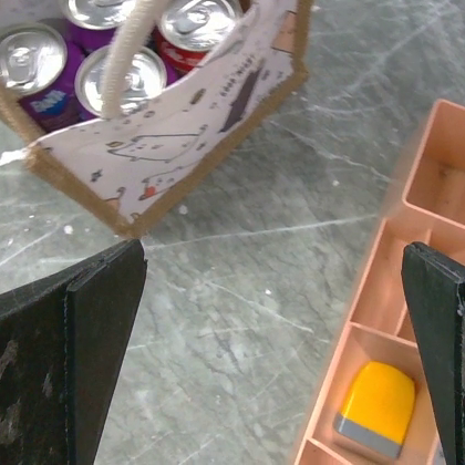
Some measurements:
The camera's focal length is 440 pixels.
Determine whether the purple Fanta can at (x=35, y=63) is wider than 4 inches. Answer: No.
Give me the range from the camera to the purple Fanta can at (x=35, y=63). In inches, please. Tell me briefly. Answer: 10.6 inches from the camera.
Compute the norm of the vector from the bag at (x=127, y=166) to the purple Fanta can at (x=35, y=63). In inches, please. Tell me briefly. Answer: About 3.4 inches.
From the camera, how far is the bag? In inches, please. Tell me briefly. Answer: Approximately 10.6 inches.
